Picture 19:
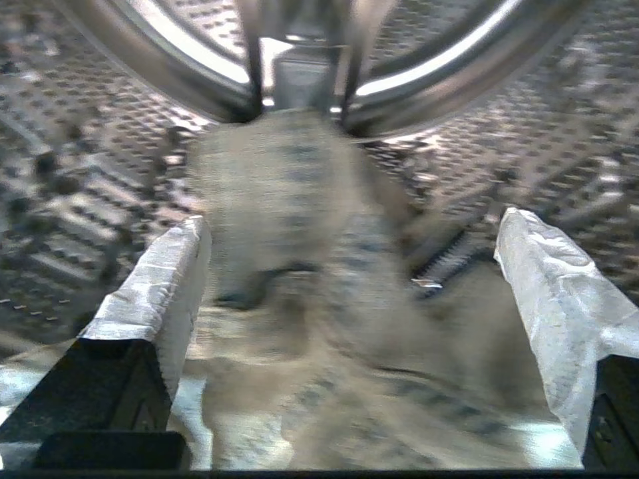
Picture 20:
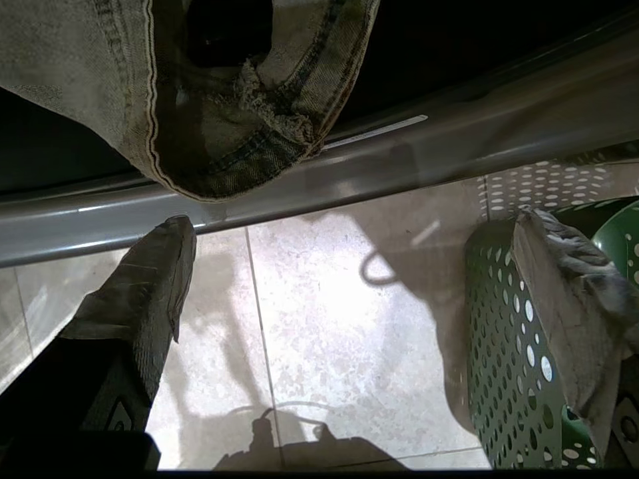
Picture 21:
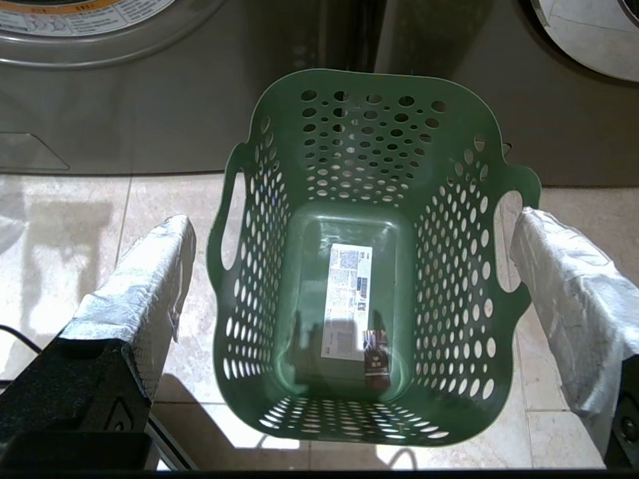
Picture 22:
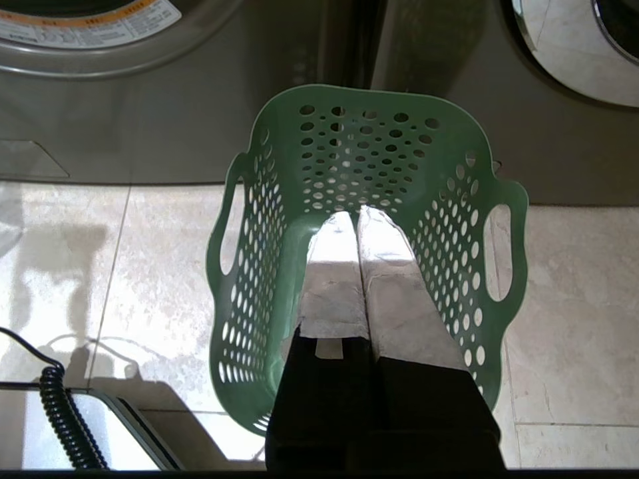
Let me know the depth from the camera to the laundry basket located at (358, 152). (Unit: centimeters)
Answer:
59.7 cm
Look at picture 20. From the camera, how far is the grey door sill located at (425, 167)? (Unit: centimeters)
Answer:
25.5 cm
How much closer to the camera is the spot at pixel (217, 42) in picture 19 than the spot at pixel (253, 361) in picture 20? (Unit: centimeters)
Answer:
10.1 cm
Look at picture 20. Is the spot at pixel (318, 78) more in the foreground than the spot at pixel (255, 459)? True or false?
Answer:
True
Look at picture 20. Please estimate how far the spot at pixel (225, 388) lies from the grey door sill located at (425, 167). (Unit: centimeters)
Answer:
48.8 cm
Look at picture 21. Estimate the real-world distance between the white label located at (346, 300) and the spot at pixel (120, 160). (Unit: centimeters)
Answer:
44.6 cm
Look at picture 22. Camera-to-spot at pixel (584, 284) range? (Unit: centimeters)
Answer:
75.9 cm
